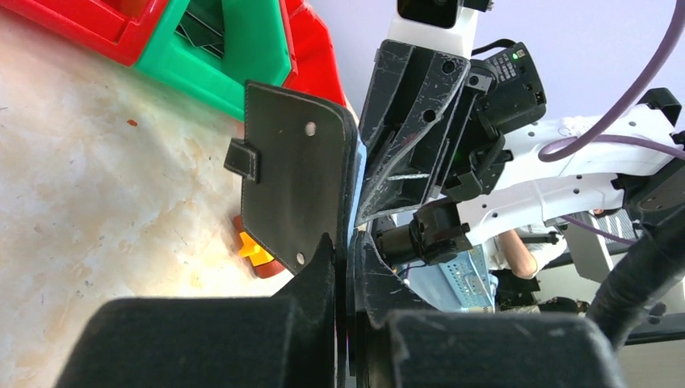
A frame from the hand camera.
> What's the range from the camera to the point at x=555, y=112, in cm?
71.4 centimeters
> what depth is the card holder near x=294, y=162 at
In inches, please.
5.8 inches
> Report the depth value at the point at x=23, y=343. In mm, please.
166 millimeters
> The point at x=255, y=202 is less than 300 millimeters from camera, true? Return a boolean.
True
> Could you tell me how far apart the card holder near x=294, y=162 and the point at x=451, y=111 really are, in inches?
4.8 inches
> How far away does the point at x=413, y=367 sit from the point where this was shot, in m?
0.031 meters
